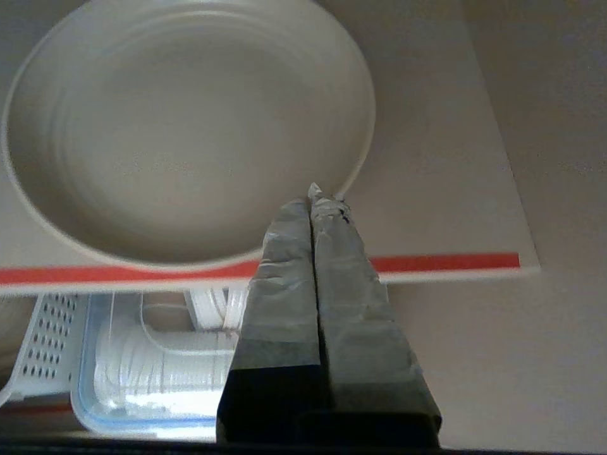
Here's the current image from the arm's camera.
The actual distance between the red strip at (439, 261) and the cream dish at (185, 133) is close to 16.8 centimetres.
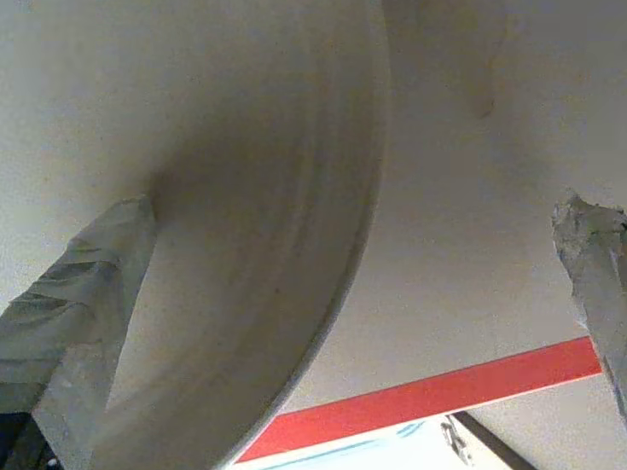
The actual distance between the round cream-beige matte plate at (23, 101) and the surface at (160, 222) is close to 4.6 centimetres.
